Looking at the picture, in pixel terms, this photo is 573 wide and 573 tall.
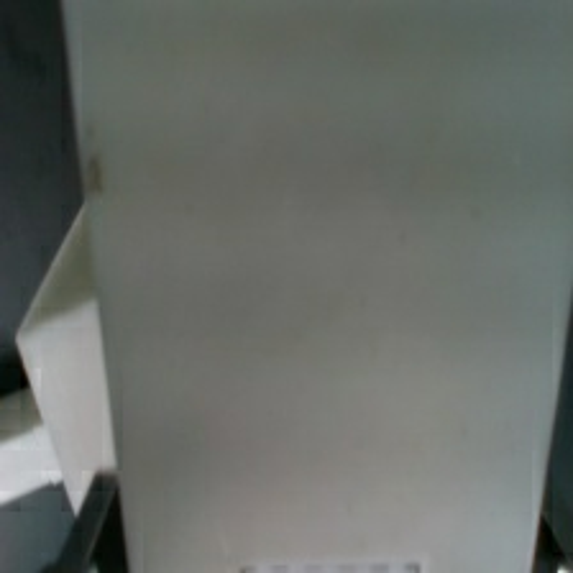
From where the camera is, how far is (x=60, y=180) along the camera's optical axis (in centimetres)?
21.1

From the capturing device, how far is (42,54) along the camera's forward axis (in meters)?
0.196

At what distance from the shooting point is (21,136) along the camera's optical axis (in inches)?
8.02

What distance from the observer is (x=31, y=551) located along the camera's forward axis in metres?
0.267

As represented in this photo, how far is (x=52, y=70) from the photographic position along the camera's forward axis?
19.8cm

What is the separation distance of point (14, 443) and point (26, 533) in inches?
1.97

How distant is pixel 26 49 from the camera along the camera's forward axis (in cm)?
19.5

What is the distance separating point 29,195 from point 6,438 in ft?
0.276

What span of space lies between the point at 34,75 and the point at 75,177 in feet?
0.106

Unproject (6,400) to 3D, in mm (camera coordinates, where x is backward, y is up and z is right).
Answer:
(-239, -39, -168)

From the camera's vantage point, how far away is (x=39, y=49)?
195 mm

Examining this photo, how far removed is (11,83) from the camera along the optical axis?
0.197m

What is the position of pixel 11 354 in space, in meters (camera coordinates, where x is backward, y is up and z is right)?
(-0.233, -0.023, -0.160)

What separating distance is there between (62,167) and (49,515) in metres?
0.135

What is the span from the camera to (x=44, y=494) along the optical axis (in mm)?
257

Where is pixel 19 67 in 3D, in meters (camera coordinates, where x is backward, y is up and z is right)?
(-0.196, 0.059, -0.132)
